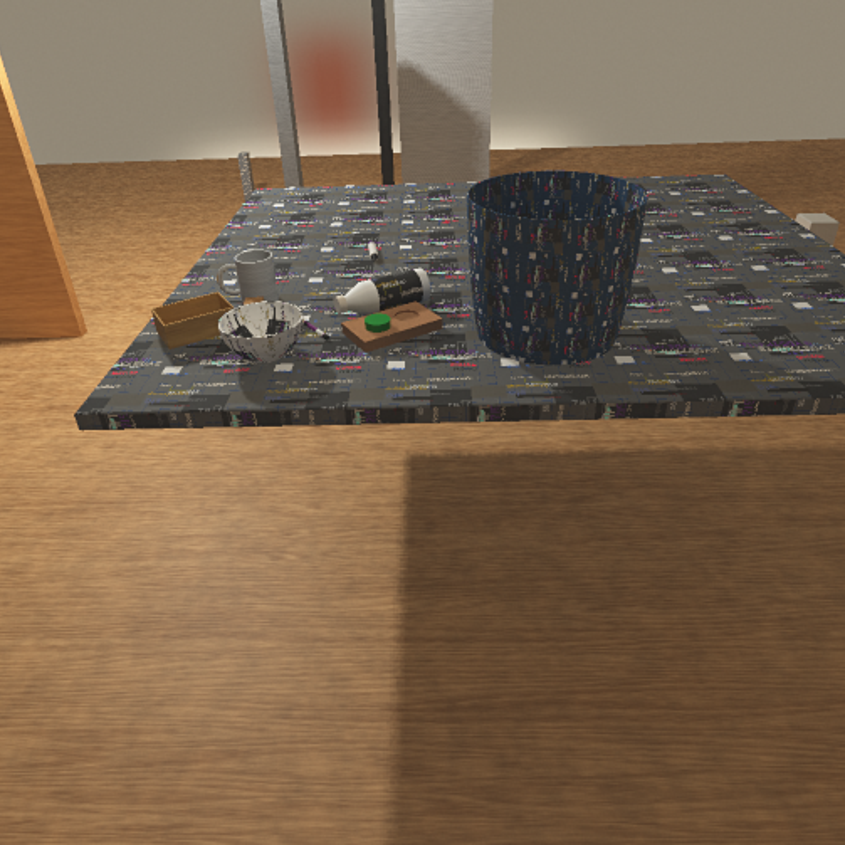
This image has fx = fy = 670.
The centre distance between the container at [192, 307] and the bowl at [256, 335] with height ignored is 159 mm.
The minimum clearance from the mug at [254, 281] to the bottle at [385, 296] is 136 mm.
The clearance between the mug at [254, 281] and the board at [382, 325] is 184 mm.
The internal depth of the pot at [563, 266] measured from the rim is 220 mm.
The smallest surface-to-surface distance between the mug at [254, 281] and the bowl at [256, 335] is 112 mm.
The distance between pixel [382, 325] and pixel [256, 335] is 208 mm.
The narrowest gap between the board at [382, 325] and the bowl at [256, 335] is 72 mm.
